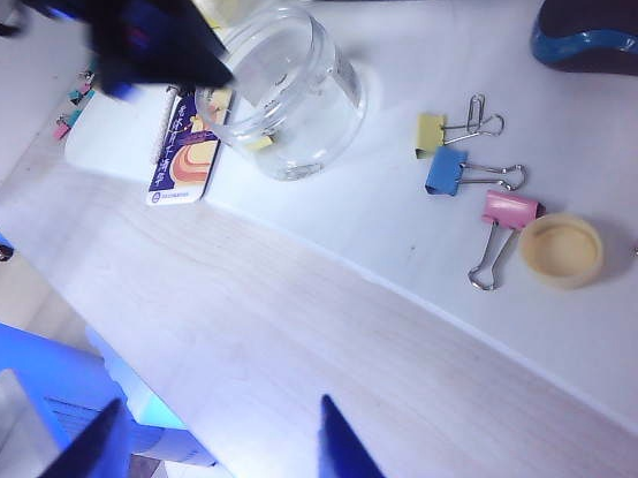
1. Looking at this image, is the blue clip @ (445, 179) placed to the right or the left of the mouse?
Left
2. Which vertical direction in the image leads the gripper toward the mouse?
Up
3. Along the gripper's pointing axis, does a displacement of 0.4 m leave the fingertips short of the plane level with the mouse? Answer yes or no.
No
